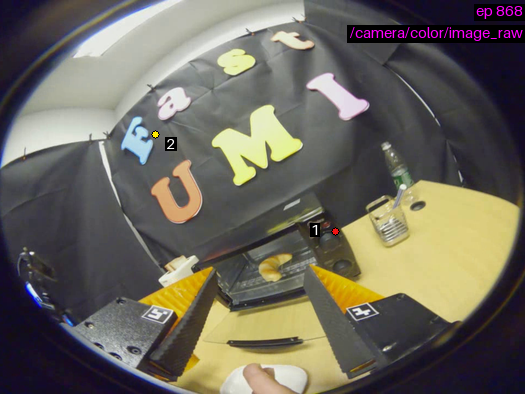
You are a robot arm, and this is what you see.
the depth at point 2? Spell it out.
Eighty-six centimetres

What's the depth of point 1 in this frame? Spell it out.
Twenty-eight centimetres

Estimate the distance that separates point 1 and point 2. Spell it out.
One hundred nine centimetres

